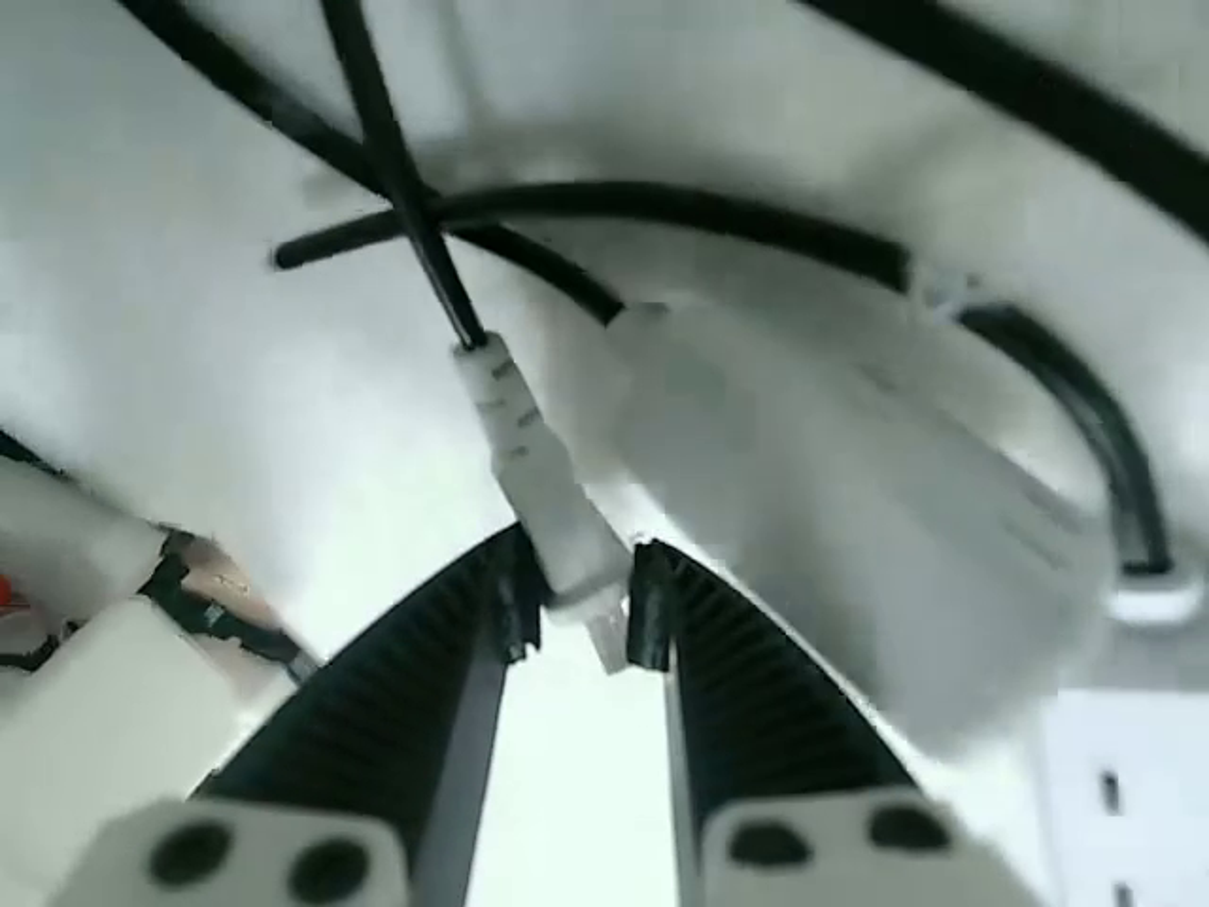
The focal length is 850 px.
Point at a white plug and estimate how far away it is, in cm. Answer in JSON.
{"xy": [580, 552], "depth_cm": 12.2}
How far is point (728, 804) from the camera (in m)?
0.081
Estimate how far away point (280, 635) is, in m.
0.222
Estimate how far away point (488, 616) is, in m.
0.113
